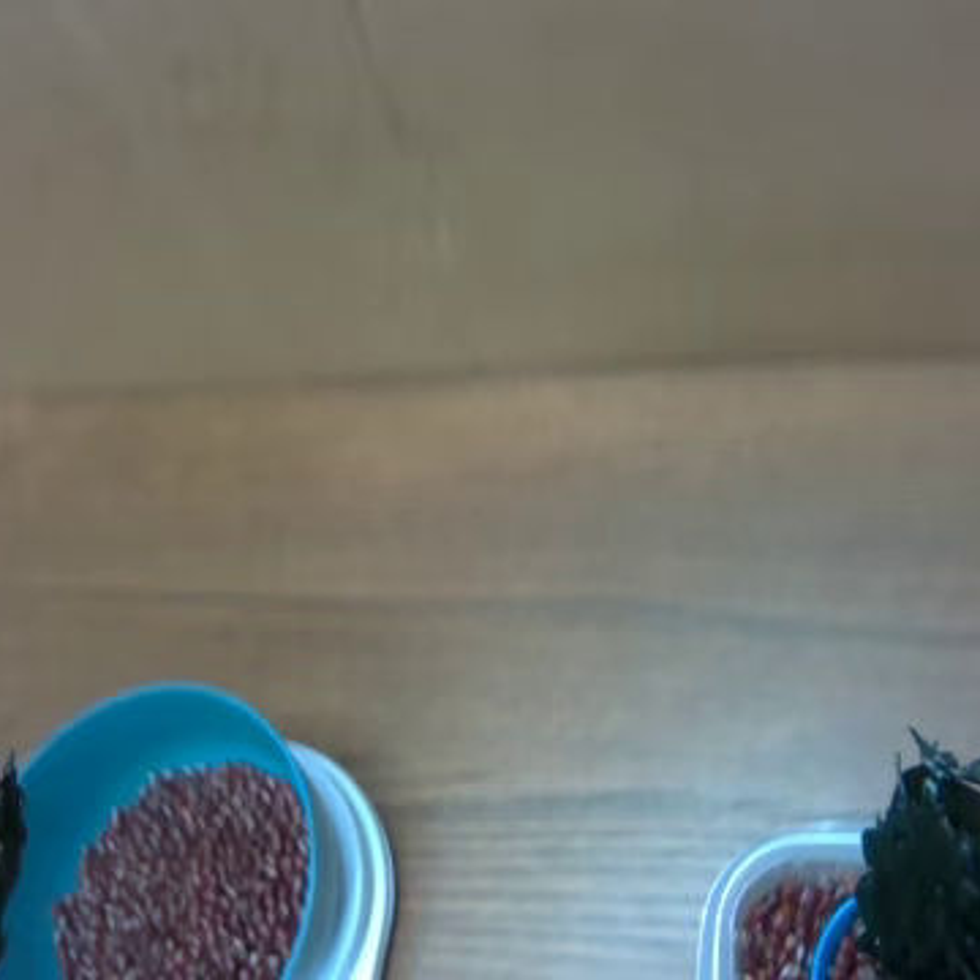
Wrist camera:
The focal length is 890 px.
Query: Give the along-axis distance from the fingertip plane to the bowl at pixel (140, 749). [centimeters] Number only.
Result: 26.1
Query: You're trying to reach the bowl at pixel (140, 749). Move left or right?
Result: left
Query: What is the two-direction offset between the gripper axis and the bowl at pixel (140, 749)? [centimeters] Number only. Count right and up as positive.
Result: (-15.6, -22.1)
